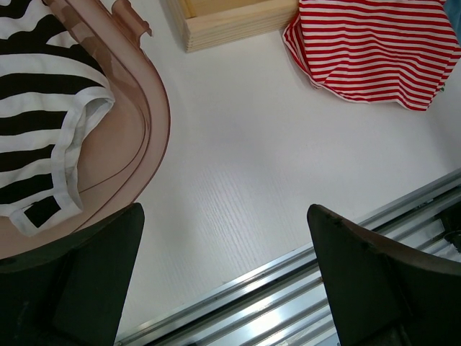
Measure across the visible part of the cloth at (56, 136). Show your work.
Real size ≈ 21.8 cm
Edges: (56, 19), (56, 223)
Size in pixels = 223 - 19 = 204 px
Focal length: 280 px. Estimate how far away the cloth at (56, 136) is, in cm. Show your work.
Depth = focal length × real size / size in pixels = 280 × 21.8 / 204 = 29.9 cm
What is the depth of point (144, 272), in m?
0.334
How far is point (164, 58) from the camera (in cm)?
36.6
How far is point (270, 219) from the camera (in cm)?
37.6
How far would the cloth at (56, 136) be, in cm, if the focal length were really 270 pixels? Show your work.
Depth = focal length × real size / size in pixels = 270 × 21.8 / 204 = 28.9 cm
